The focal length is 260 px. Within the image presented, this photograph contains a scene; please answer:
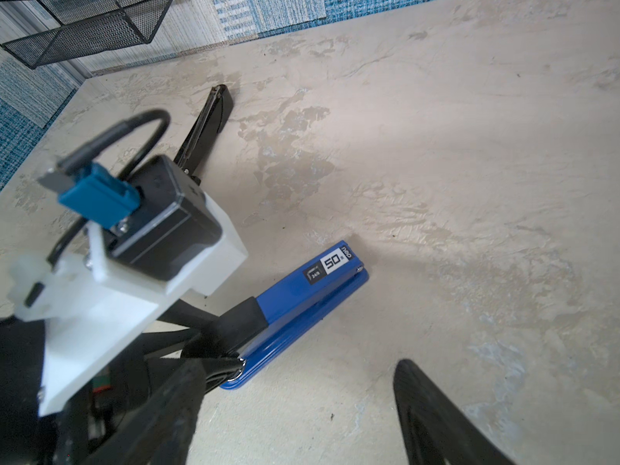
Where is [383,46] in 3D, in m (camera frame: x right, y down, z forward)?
(0.097, -0.232, 0.350)

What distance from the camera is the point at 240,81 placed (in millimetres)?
409

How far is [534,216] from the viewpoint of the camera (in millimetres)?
214

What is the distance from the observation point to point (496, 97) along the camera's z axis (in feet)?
0.89

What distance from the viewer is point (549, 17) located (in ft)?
0.97

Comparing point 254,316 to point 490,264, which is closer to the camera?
point 254,316

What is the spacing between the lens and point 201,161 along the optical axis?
0.35m

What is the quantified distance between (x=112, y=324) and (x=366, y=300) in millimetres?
173

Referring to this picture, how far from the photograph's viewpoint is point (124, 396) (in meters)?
0.11

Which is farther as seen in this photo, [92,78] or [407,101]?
[92,78]

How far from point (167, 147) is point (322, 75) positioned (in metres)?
0.25

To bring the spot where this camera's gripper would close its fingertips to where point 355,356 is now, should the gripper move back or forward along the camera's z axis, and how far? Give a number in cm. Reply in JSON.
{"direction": "forward", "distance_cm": 10.9}

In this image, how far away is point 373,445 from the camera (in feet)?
0.59

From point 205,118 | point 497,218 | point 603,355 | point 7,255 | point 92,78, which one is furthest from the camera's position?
point 92,78

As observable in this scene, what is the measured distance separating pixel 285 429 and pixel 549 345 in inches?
7.40

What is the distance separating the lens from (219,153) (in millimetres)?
348

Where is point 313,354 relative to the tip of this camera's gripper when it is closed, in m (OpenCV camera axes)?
(0.008, 0.042, 0.117)

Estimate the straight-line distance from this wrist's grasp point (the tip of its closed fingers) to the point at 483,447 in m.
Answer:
0.06

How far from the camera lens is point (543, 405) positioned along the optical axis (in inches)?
6.60

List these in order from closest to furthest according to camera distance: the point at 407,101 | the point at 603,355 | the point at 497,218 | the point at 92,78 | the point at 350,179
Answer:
1. the point at 603,355
2. the point at 497,218
3. the point at 350,179
4. the point at 407,101
5. the point at 92,78

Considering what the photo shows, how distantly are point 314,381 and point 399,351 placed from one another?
0.07 metres

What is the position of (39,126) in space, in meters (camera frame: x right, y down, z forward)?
(-0.631, -0.232, 0.576)

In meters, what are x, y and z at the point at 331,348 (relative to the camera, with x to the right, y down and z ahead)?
(0.016, 0.086, 0.211)

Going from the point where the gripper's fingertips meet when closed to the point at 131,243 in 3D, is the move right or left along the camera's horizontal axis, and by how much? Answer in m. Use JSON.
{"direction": "left", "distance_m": 0.057}

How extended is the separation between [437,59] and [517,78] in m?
0.09

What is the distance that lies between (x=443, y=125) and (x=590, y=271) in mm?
162

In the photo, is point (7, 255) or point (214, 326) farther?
point (7, 255)
